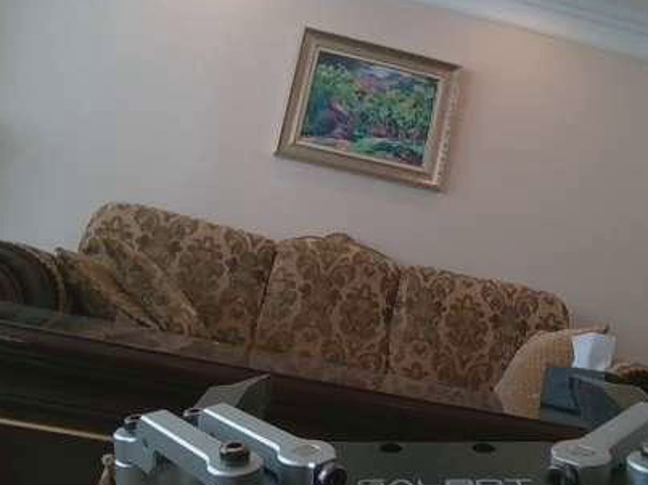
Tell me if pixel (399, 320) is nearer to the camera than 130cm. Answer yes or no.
No
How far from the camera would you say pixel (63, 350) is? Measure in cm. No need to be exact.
Approximately 70cm
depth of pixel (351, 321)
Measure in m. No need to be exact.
Approximately 2.50m
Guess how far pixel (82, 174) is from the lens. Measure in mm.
Approximately 2877mm
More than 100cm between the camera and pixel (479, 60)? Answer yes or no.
Yes
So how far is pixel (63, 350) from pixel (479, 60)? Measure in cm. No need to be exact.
Approximately 276cm
